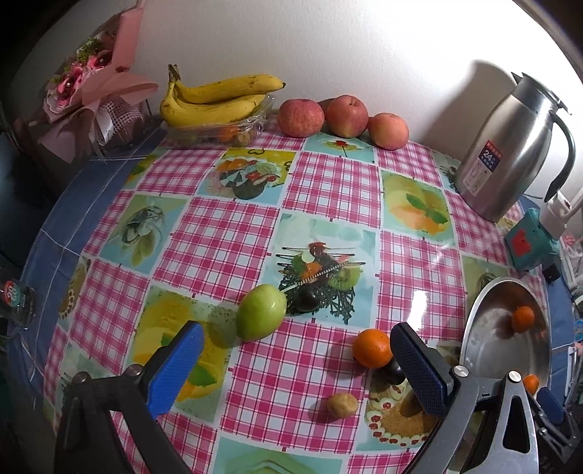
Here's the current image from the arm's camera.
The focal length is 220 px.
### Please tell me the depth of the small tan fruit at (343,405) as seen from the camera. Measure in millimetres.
150 millimetres

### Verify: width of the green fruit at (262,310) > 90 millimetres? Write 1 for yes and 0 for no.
0

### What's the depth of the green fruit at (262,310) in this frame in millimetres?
176 millimetres

